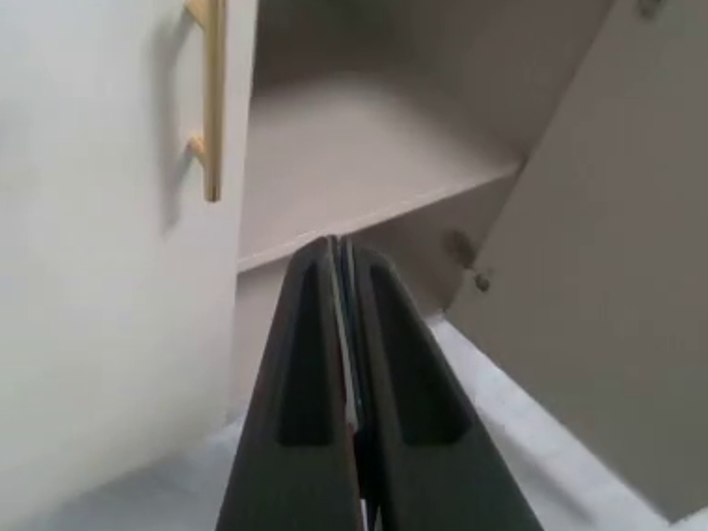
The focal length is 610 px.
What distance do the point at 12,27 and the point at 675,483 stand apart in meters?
0.84

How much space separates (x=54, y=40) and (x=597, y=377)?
2.353 ft

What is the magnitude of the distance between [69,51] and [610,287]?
2.026 feet

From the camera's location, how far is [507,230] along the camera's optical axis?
0.79m

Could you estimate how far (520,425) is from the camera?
91.0 cm

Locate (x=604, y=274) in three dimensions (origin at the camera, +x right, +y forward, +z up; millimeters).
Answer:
(277, 708, -11)

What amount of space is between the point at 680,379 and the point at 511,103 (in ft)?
1.19

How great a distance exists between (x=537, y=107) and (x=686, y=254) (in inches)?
8.53

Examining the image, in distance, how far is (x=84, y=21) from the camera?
288mm

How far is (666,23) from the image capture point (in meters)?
0.57

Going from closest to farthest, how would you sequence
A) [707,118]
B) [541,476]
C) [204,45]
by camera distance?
[204,45] < [707,118] < [541,476]

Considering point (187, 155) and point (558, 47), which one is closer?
point (187, 155)

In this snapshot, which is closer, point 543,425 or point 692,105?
point 692,105

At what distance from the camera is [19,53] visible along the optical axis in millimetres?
277

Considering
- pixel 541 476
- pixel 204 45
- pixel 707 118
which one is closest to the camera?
pixel 204 45

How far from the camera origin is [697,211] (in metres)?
0.61

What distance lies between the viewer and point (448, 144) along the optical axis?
0.72 metres

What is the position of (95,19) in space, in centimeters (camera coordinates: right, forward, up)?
(-12.7, 29.1, 12.1)

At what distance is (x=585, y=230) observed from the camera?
71.1cm

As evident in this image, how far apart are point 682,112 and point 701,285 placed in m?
0.18

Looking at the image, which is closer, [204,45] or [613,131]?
[204,45]

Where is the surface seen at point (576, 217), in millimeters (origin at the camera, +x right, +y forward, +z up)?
(247, 713, 54)

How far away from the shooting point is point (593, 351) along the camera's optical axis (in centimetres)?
77.3
